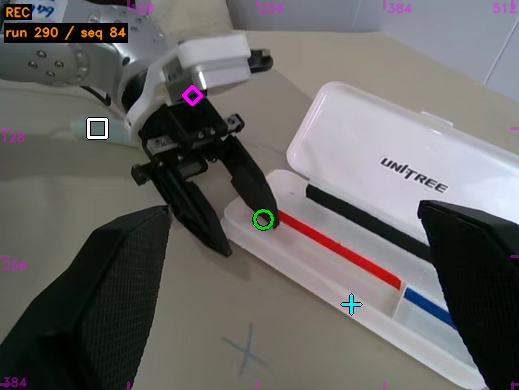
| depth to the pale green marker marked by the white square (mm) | 357 |
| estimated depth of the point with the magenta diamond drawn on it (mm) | 208 |
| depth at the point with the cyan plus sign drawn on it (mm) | 225 |
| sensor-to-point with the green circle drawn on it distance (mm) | 280 |
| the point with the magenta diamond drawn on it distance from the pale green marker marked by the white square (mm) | 191 |
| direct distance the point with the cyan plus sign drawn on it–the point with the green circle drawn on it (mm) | 91 |
